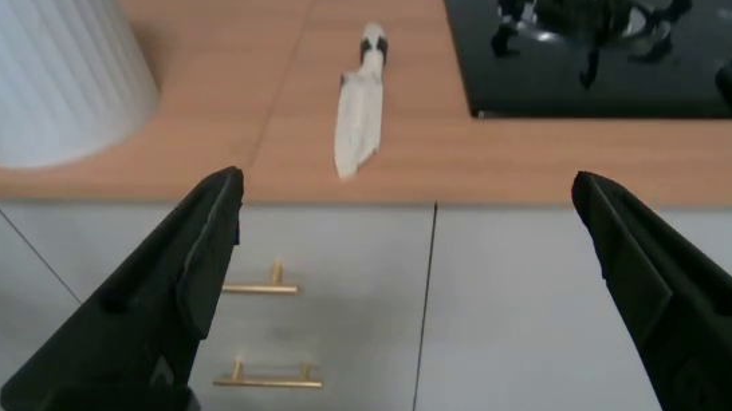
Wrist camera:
How far from the camera would you say the knife at (359, 117) is? Reply in plain English.
=> Approximately 41.0 centimeters.
How far does the camera sit from the spot at pixel (365, 139)? Reply in plain English.
=> Somewhere near 39.0 centimeters.
I need the actual distance from the spot at pixel (461, 3) to the knife at (359, 117), not the on-screen one. Reply in plain English.
=> Estimated: 31.9 centimeters.
Which has the larger depth value, the spot at pixel (350, 395) or the spot at pixel (563, 165)? Reply in plain English.
=> It would be the spot at pixel (350, 395).
What is the direct line distance between the spot at pixel (350, 395) and the spot at pixel (365, 139)? Reply in plain English.
=> Estimated: 46.4 centimeters.
Depth to the spot at pixel (461, 3), please. Reply in plain English.
=> 61.0 centimeters, roughly.
